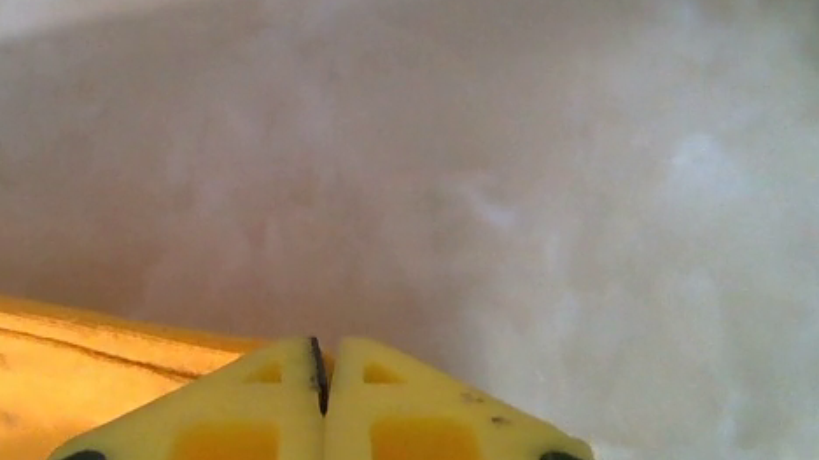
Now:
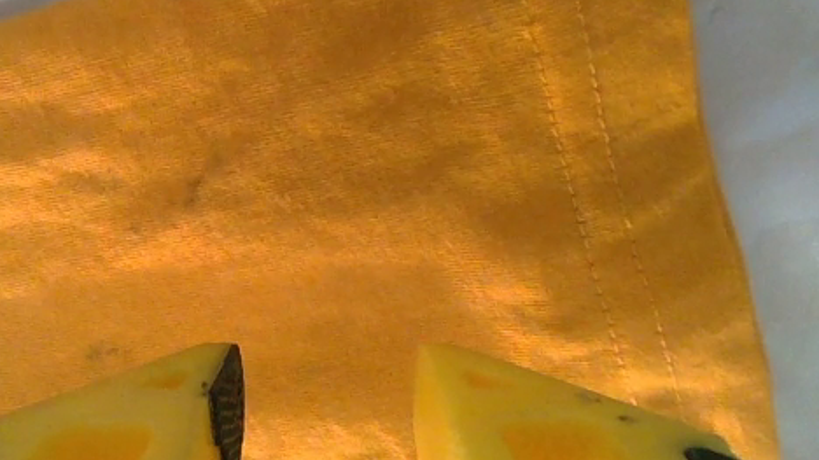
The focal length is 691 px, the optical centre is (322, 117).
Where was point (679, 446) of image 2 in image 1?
on the gripper
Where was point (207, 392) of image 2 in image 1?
on the gripper
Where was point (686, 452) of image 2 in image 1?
on the gripper
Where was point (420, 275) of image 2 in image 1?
out of view
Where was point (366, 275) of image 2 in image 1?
out of view
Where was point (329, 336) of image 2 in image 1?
out of view
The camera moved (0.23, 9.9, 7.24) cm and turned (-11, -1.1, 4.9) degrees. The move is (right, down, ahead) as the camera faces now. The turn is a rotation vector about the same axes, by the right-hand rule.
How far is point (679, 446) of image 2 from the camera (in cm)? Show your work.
In image 1: it moves with the camera, so can't triangulate
Depth ≈ 6.3 cm
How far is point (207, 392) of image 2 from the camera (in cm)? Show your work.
In image 1: it moves with the camera, so can't triangulate
Depth ≈ 7.5 cm
